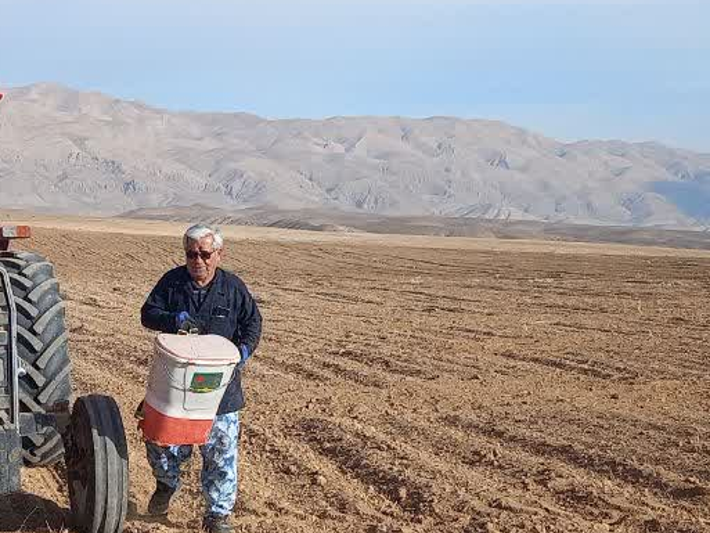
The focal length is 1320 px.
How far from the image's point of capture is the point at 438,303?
23513 mm

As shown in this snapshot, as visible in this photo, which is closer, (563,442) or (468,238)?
(563,442)

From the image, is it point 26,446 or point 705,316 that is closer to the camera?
point 26,446

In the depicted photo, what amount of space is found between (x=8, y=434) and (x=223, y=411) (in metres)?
1.15

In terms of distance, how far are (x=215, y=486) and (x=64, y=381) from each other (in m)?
1.00

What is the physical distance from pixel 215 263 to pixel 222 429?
35.7 inches

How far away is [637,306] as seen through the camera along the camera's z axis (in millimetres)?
22352

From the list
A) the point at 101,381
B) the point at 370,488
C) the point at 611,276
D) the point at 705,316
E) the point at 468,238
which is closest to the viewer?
the point at 370,488

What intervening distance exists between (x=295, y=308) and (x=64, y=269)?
43.2ft

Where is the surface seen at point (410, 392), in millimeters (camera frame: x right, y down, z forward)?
(501, 1166, 12282)

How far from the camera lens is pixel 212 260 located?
694cm

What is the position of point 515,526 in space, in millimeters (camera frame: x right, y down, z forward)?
(859, 1408, 7228)

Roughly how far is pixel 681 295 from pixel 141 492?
1855 centimetres

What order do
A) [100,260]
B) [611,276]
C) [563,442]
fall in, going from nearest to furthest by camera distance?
[563,442], [611,276], [100,260]

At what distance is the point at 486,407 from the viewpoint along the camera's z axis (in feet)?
37.4

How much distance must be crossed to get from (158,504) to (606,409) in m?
5.21

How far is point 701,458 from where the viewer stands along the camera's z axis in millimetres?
9108

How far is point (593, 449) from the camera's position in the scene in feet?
31.1

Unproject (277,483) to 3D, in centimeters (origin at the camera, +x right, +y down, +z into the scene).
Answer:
(-49, 138, 833)

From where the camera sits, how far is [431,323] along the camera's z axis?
19.5 meters

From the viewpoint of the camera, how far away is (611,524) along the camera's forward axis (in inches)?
291

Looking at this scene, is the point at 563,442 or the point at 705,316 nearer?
the point at 563,442

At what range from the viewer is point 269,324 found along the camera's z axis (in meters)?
18.9
